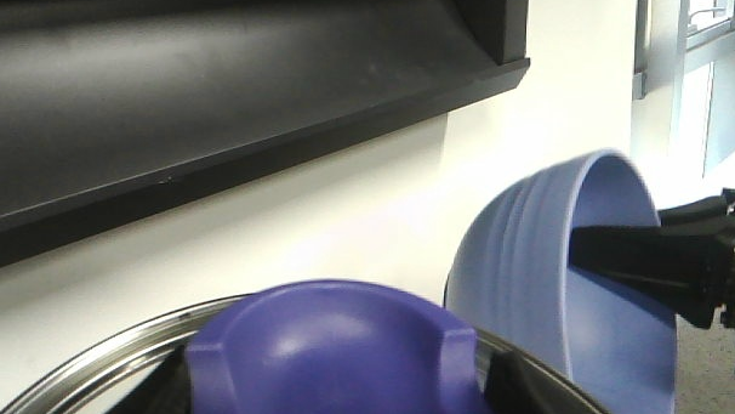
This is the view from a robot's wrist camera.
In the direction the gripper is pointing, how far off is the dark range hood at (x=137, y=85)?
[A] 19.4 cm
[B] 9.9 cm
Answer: [A] 19.4 cm
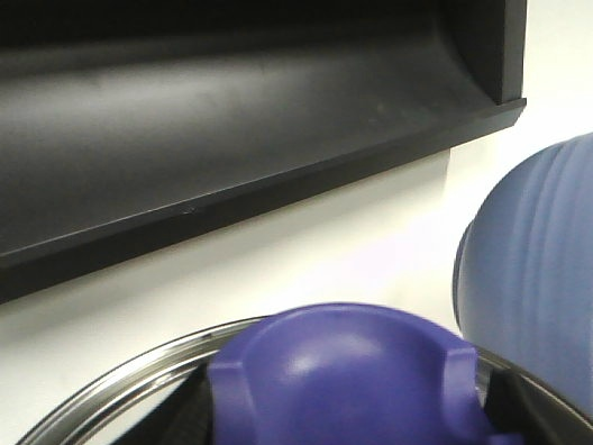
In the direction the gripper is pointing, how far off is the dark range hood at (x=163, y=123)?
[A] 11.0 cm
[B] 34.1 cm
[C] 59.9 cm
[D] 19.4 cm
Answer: [D] 19.4 cm
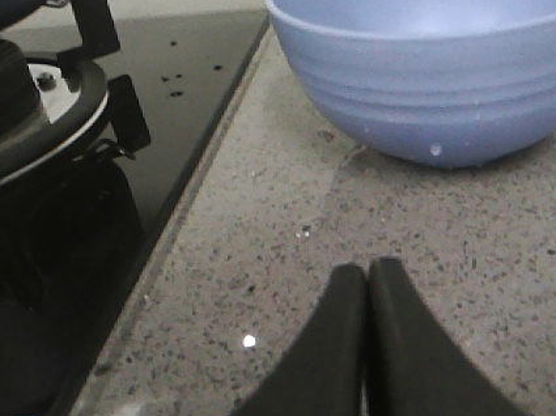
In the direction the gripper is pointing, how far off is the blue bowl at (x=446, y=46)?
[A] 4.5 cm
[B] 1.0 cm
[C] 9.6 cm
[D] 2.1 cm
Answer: [C] 9.6 cm
